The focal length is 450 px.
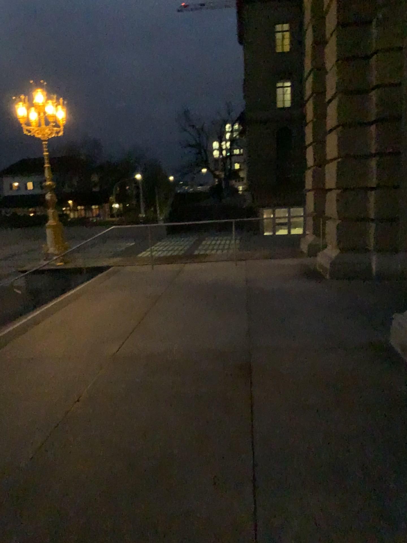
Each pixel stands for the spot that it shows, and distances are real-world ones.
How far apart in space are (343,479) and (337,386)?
3.75 ft

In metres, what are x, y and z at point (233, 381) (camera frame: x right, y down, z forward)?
(0.25, 0.95, 3.69)

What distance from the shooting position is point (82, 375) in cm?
396

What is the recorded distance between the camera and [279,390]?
11.4 feet

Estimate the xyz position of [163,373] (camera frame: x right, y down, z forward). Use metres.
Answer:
(-0.34, 0.93, 3.92)

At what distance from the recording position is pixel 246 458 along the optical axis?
104 inches

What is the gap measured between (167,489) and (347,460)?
3.37ft

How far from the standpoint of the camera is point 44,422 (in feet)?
10.4

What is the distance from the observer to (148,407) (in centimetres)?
333

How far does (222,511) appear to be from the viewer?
2.22 metres

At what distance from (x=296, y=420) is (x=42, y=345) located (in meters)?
2.95

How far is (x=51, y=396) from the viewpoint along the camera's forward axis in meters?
3.58

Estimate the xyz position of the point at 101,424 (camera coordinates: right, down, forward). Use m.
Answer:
(-0.69, 1.09, 3.11)

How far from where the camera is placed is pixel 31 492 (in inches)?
96.0

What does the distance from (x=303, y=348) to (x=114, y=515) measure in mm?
2563

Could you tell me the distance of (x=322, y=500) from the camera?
2256 millimetres
